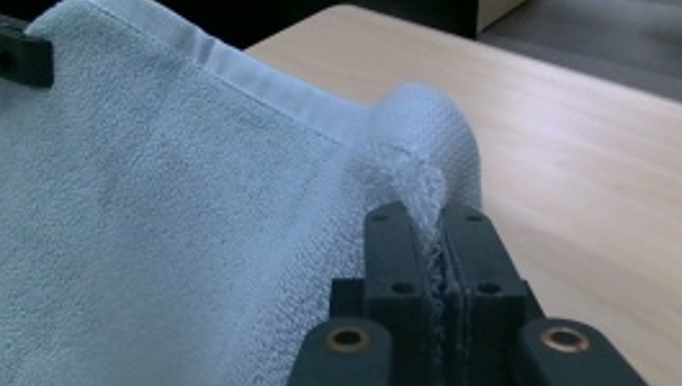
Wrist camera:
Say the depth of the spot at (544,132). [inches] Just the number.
16.4

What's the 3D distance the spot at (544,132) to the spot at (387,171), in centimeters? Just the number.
32.4

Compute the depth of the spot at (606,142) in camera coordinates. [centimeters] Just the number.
39.2

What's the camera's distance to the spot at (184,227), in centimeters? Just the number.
25.2

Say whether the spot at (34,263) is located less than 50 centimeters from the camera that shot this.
Yes.

